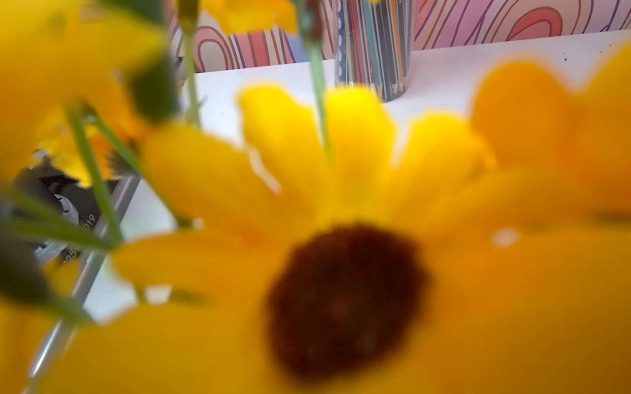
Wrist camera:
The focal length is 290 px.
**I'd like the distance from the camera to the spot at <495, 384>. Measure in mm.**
71mm

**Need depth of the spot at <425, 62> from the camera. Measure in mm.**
370mm

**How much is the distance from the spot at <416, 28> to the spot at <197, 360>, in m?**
0.493m

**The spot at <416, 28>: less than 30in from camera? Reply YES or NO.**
YES

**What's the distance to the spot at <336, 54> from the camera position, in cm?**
30.4cm

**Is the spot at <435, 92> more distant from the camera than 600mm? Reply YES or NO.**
NO

